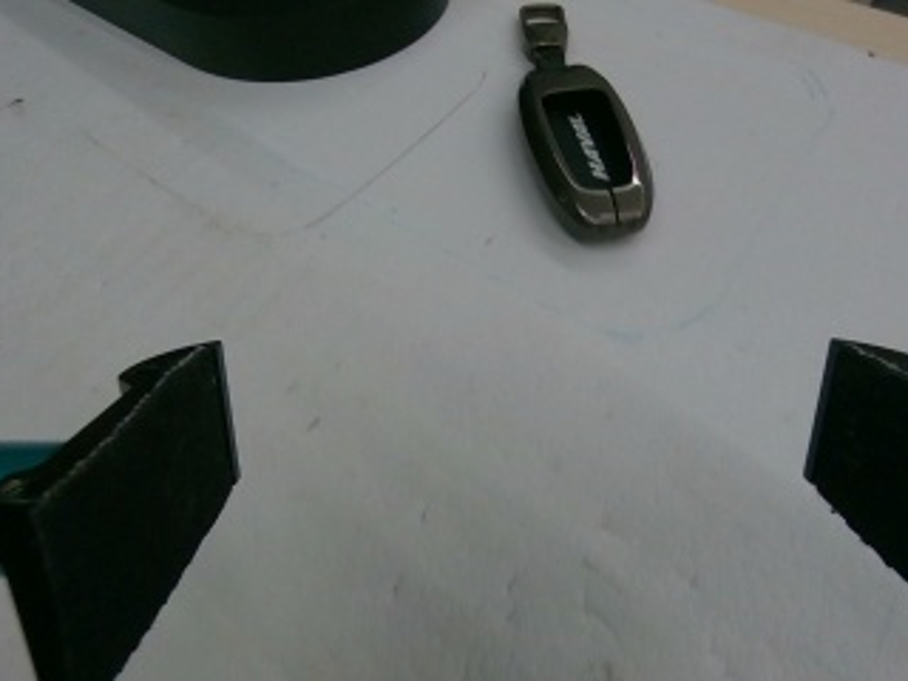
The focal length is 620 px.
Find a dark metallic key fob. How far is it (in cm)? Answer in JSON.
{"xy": [585, 146], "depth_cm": 21.9}
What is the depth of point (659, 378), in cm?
18.4
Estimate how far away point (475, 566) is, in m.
0.16
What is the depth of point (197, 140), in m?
0.25
